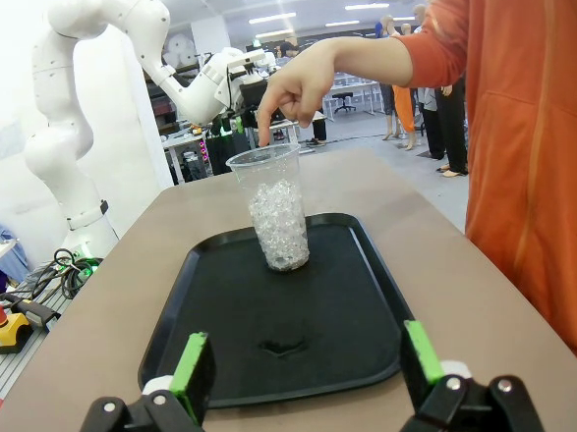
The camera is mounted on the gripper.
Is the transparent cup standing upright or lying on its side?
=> The transparent cup is standing upright.
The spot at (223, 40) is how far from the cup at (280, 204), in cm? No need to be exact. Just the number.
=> 572
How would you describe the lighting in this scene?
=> Bright indoor lighting
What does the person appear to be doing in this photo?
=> The person appears to be reaching toward a clear plastic cup on a black tray, possibly placing or adjusting it.
